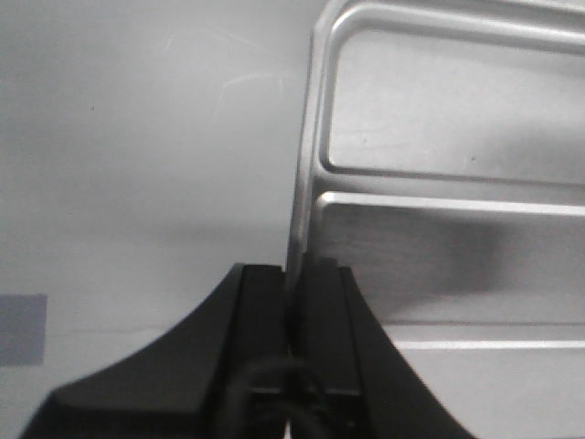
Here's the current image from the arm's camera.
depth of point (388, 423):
6.1 centimeters
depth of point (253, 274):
11.0 centimeters
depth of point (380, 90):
13.9 centimeters
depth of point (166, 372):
6.6 centimeters
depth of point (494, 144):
14.4 centimeters
